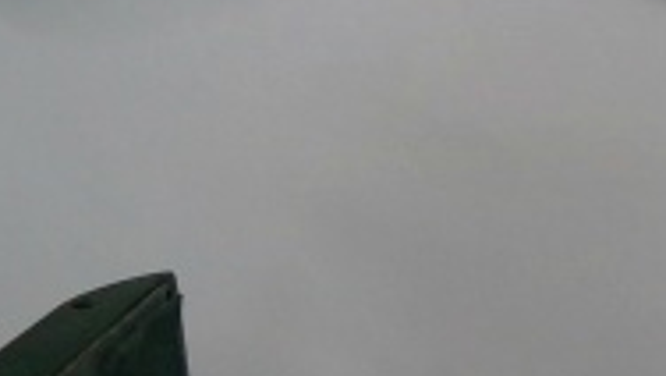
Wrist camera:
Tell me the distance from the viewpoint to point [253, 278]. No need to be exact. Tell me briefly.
It's about 16 centimeters away.

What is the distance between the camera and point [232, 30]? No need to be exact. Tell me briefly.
Close to 21 centimeters.

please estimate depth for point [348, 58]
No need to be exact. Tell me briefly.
About 20 centimeters.

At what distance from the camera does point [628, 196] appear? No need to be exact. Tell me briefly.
Its depth is about 16 centimeters.

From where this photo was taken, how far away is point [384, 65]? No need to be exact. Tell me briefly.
Somewhere near 19 centimeters.

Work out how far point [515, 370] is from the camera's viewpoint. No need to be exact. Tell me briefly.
It's roughly 14 centimeters from the lens.

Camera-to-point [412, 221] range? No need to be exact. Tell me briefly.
Looks like 16 centimeters.

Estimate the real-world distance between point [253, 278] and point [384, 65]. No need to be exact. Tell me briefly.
They're about 7 centimeters apart.

